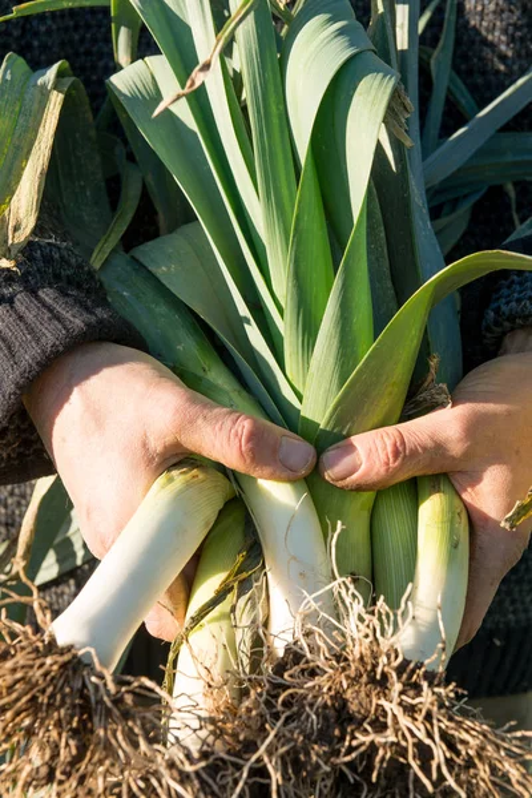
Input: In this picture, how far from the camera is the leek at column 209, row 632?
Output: About 58.7 centimeters.
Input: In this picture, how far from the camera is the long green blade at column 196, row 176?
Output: About 64.4 centimeters.
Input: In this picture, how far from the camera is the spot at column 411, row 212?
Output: About 63.4 centimeters.
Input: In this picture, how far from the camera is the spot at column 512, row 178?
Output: About 71.4 centimeters.
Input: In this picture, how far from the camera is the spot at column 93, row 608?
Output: About 55.2 centimeters.
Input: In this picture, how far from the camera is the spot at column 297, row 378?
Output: About 61.9 centimeters.
